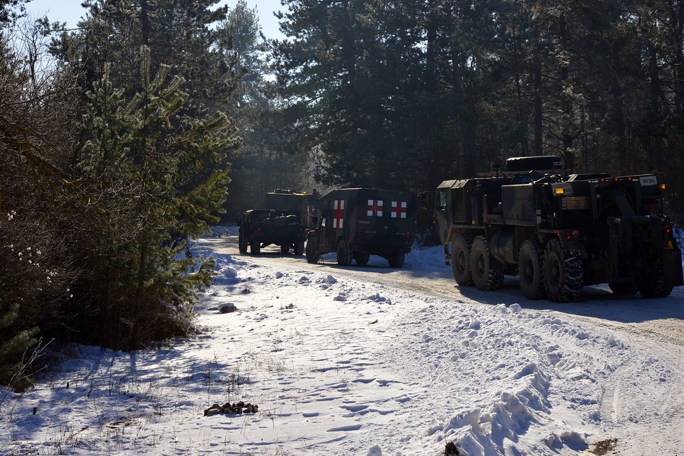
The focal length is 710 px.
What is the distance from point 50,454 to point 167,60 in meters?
29.0

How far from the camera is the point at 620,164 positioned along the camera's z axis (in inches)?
1117

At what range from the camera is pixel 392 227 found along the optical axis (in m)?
24.4

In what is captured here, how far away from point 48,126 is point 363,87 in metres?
25.6

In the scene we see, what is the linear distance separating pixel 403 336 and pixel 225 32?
32.4 m

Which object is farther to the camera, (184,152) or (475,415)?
(184,152)

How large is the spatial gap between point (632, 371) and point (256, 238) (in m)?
24.1

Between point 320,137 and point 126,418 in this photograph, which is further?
point 320,137

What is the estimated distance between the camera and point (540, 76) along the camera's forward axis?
98.4 ft

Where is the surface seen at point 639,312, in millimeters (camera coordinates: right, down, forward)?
(5197, 1468, 12375)

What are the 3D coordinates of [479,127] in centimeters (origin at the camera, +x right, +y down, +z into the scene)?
(670, -489, 3447)

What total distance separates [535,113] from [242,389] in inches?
979

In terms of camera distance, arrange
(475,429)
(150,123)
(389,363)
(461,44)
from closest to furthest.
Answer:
(475,429), (389,363), (150,123), (461,44)

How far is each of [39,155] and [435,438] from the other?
4638 millimetres

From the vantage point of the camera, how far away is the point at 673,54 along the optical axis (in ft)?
91.1

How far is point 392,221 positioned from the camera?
80.1 ft

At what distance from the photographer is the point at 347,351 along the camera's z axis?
9.92 meters

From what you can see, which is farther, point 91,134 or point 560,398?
point 91,134

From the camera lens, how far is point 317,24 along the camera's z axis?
4169 cm

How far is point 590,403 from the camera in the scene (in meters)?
7.14

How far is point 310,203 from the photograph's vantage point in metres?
38.7

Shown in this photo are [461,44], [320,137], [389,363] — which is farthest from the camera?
[320,137]

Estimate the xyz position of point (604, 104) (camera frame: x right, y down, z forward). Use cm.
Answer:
(1020, -482, 2759)
